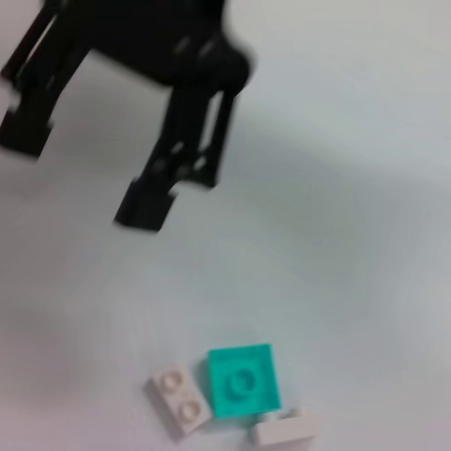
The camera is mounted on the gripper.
the teal block at column 241, row 381 breadth (centimetres) ... 3.4
